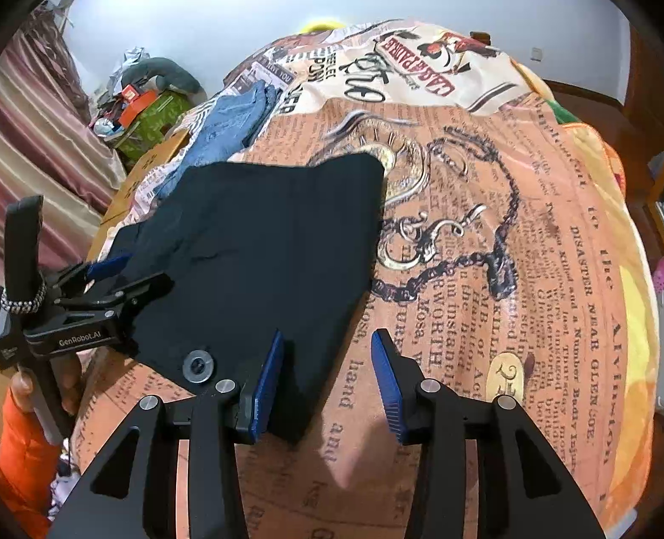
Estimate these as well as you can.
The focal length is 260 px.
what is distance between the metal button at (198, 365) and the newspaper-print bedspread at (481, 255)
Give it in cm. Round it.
approx. 19 centimetres
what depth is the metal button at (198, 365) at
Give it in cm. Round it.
approx. 13 centimetres
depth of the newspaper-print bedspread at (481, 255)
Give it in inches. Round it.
approx. 6 inches
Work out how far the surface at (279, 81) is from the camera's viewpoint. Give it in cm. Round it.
approx. 51 centimetres
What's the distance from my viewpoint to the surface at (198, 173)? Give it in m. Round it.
approx. 0.28 metres
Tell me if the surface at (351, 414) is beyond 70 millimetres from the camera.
yes
